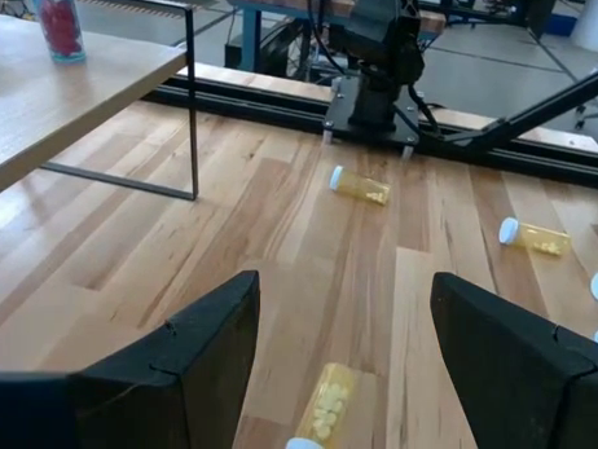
how far to strafe and how far to raise or lower to aim at the fallen yellow bottle located at (329, 400) left by 2 millimeters; down by 144 millimeters
Would the gripper still be short of the fallen yellow bottle located at (329, 400) after advancing 60 millimeters in the direction it points? Answer yes or no. yes
